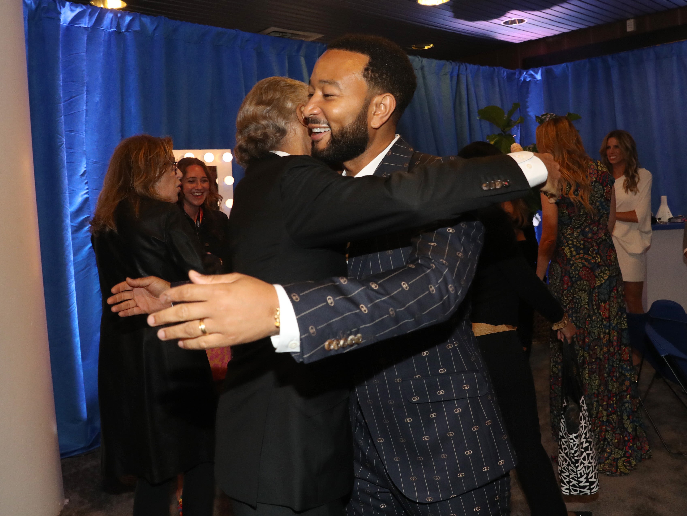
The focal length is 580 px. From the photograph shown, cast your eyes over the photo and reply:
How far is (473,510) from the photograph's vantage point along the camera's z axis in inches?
50.6

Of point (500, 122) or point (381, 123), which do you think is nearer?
point (381, 123)

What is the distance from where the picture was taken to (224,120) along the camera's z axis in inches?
175

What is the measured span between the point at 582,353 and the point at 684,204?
382 centimetres

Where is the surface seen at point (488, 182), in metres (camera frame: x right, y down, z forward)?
(0.25, -0.13, 1.02)

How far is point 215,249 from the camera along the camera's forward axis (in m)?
3.91

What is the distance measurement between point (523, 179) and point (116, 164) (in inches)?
74.4

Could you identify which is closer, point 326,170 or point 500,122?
point 326,170

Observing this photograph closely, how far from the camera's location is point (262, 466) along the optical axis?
134 cm

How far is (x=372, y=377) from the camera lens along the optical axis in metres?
1.35

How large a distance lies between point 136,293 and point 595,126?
6.25 meters

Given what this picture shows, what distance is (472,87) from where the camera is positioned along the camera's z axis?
6.36 meters

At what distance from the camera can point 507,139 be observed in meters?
6.05

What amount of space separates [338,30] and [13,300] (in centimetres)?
451

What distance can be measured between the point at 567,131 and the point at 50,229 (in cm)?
313

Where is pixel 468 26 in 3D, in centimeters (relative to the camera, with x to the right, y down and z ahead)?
(134, -247, 619)

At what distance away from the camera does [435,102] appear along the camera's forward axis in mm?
5997

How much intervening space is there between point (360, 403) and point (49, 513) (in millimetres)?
2054

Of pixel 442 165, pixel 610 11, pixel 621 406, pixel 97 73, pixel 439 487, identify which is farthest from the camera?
pixel 610 11

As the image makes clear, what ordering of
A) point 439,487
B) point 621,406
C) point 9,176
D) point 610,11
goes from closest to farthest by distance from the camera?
point 439,487, point 9,176, point 621,406, point 610,11

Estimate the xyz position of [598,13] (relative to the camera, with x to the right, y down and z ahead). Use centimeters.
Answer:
(264, -253, 605)

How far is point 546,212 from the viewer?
319cm

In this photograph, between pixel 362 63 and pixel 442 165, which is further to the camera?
pixel 362 63
